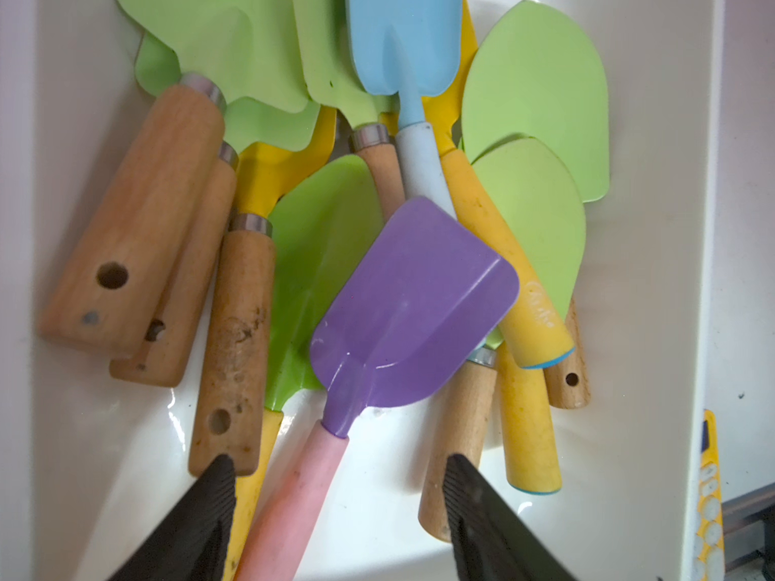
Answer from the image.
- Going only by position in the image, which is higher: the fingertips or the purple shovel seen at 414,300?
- The purple shovel seen at 414,300 is higher in the image.
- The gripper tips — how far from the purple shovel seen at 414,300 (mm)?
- Something like 67 millimetres.
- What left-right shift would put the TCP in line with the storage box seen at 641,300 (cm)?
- 15 centimetres to the right, approximately.
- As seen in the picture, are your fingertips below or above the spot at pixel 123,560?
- The fingertips appear above the spot at pixel 123,560 in the picture.
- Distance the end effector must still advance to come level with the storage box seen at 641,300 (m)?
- 0.08 metres or so.
